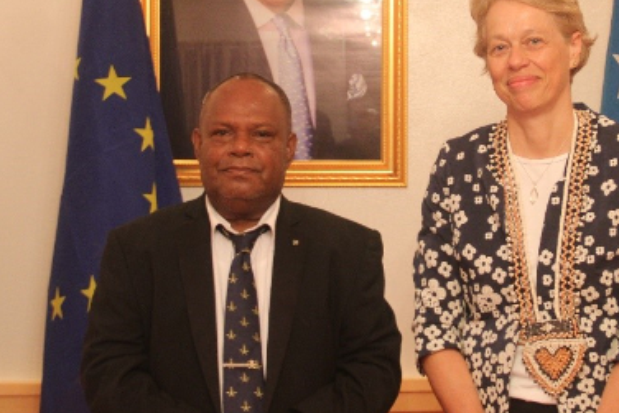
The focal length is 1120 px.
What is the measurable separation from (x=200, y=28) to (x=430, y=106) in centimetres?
73

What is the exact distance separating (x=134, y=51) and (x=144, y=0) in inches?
9.4

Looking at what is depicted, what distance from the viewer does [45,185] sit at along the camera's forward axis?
137 inches

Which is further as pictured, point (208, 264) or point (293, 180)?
point (293, 180)

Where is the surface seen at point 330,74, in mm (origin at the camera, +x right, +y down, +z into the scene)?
(63, -394, 3357)

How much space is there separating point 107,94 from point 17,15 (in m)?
0.50

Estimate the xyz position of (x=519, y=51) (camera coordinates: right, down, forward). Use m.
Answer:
(0.41, -0.31, 2.19)

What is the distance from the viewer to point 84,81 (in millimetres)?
3209

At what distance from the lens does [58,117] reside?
11.4ft

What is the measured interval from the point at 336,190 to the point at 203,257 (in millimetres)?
1242

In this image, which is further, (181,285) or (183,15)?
(183,15)

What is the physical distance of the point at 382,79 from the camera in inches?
132

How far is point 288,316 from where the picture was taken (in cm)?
210

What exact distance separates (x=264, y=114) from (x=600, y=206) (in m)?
0.67

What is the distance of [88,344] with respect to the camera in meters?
2.17

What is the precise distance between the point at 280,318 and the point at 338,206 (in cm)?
127

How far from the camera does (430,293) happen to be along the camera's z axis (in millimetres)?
2215

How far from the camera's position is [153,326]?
7.02ft

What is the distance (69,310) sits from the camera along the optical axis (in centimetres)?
318

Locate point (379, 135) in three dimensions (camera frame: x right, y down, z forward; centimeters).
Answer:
(21, -21, 334)

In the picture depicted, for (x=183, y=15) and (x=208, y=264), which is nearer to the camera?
(x=208, y=264)
